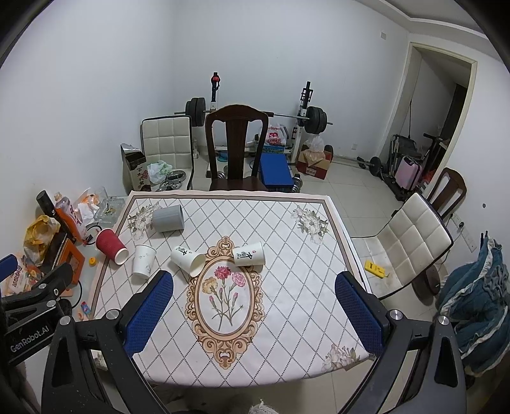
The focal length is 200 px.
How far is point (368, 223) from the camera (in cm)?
183.4
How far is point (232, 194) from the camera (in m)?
0.807
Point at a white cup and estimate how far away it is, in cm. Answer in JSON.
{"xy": [144, 261], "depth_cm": 49.2}
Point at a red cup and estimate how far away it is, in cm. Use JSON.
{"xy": [112, 246], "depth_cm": 49.2}
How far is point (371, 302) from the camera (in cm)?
7.5
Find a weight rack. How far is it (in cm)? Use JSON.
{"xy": [295, 139], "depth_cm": 218.9}
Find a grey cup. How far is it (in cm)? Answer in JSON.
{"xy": [168, 218], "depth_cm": 59.4}
